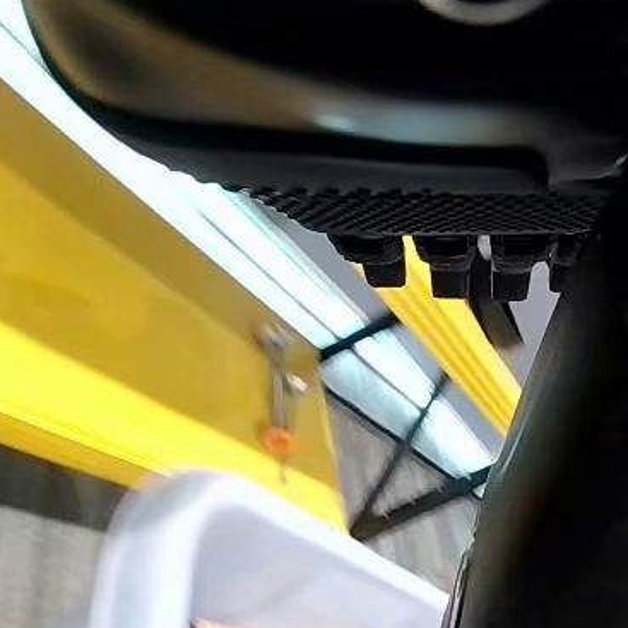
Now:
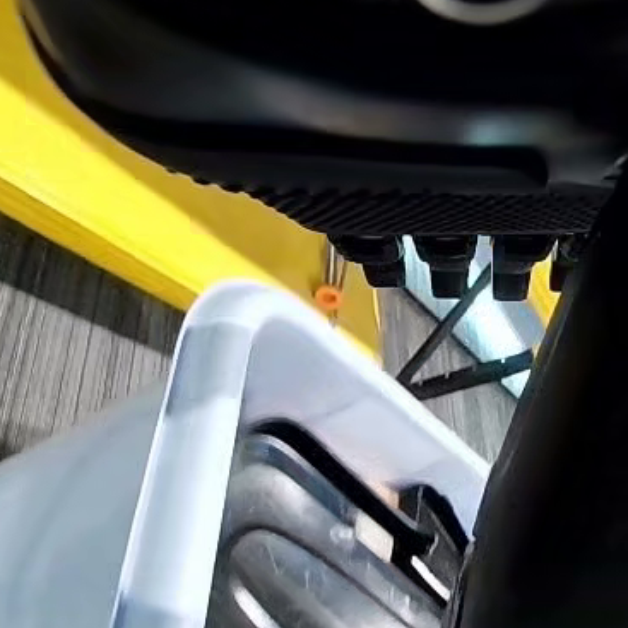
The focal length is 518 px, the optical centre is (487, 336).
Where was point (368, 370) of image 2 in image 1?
[335, 534]
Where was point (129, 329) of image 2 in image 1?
[60, 510]
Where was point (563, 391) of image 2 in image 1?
on the gripper
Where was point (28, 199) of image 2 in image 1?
out of view
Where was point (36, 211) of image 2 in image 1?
out of view
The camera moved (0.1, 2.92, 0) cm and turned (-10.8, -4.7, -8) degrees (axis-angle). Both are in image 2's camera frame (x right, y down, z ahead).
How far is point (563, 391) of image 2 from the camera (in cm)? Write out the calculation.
Match in image 1: it moves with the camera, so can't triangulate
Estimated depth ≈ 6.9 cm
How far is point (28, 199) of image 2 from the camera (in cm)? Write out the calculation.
Match in image 1: out of view, so can't triangulate
Estimated depth ≈ 54.5 cm
